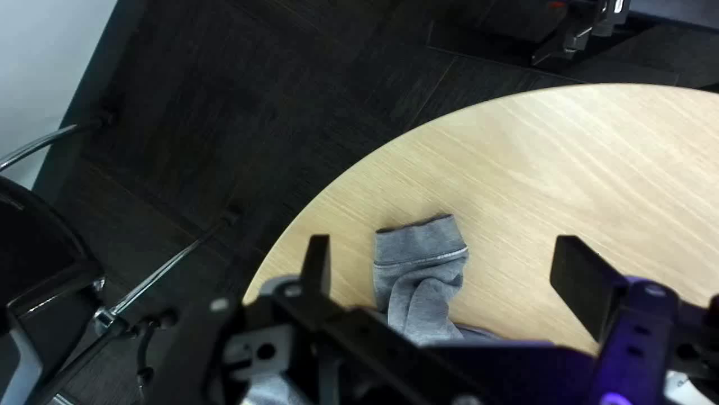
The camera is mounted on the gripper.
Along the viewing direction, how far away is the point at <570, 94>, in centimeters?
43.3
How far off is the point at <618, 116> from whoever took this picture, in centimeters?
43.0
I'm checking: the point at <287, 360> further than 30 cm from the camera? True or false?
false
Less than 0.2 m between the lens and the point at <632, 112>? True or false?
false
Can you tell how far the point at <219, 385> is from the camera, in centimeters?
8.3
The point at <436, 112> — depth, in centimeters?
120.0
